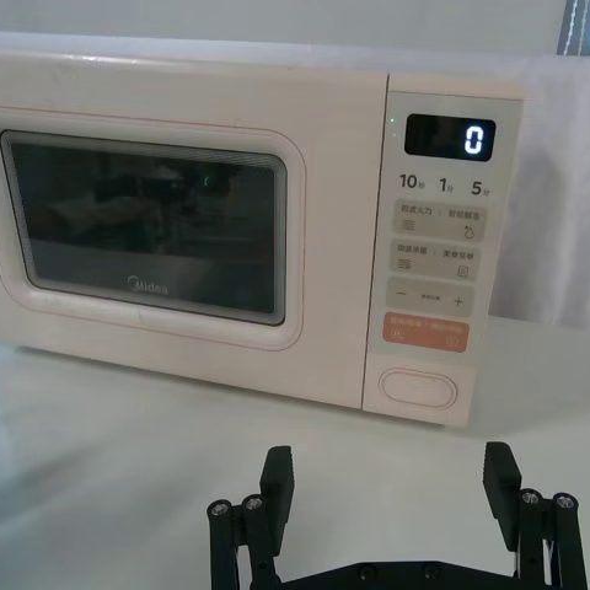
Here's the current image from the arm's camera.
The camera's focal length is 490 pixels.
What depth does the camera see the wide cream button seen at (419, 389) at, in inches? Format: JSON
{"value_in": 14}
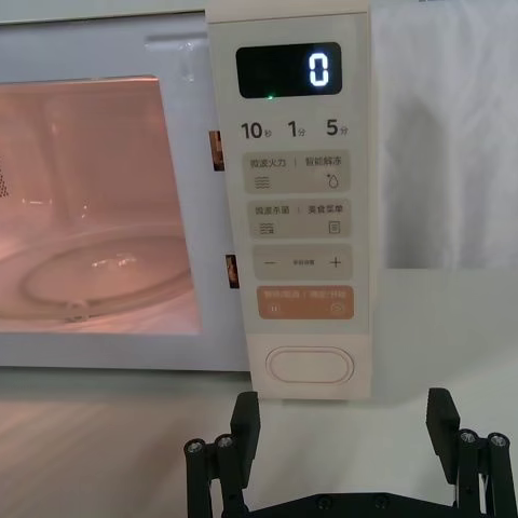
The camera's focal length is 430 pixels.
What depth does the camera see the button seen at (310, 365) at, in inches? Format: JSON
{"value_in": 11}
